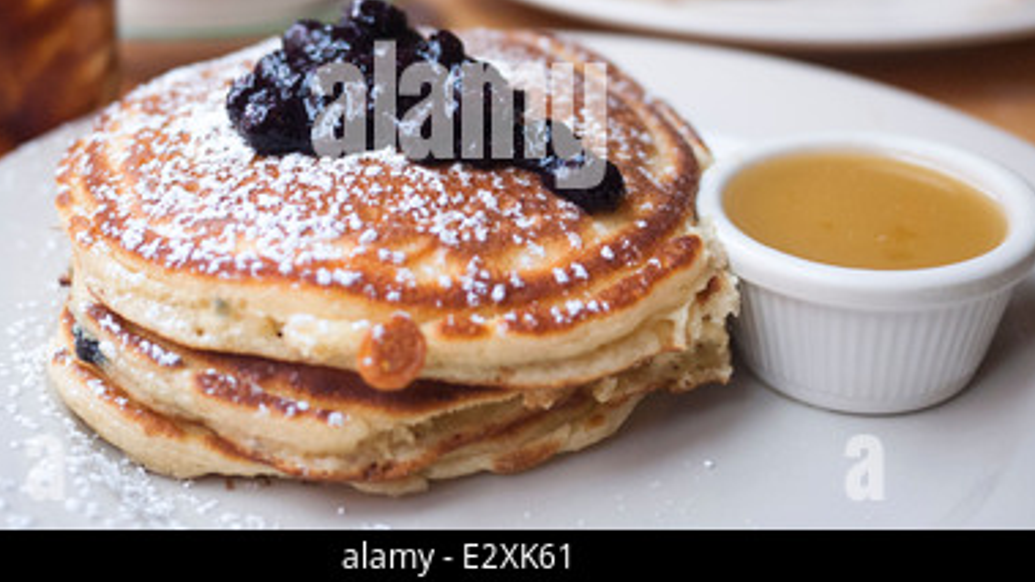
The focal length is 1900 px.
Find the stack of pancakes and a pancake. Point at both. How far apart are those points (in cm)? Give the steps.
Stack of pancakes: at (378, 291), depth ≈ 37.4 cm
Pancake: at (337, 408), depth ≈ 37.3 cm
Difference across the image ≈ 2.4 cm
Depth difference = 37.4 - 37.3 = 0.1 cm
Total distance = √(difference across the image² + depth difference²) = √(2.4² + 0.1²) = 2.4 cm
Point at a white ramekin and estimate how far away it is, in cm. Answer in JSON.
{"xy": [875, 307], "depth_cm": 39.5}
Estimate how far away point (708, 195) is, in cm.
42.7
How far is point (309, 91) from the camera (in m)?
0.42
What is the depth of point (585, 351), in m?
0.38
